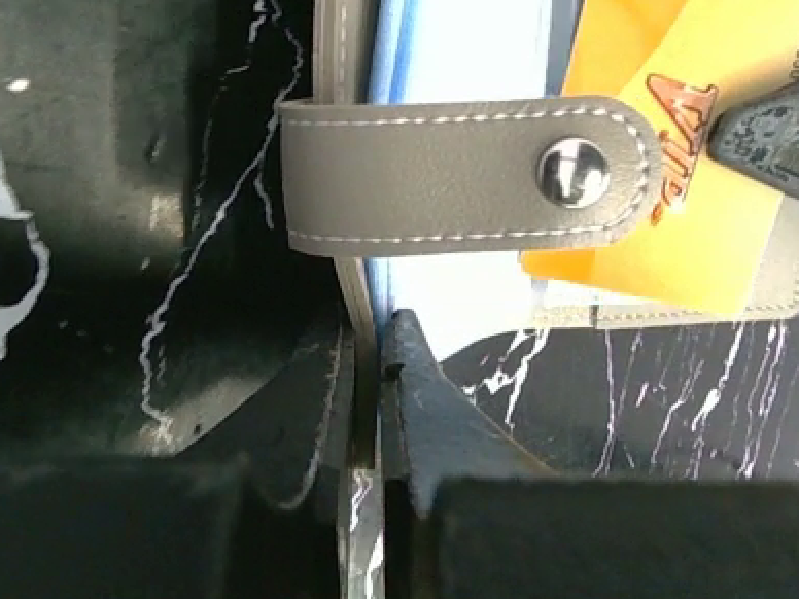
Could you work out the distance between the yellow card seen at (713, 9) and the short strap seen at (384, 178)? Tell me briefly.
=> approx 0.098 m
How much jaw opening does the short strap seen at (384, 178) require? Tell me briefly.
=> That'd be about 0.020 m.
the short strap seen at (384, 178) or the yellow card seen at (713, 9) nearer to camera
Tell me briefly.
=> It's the short strap.
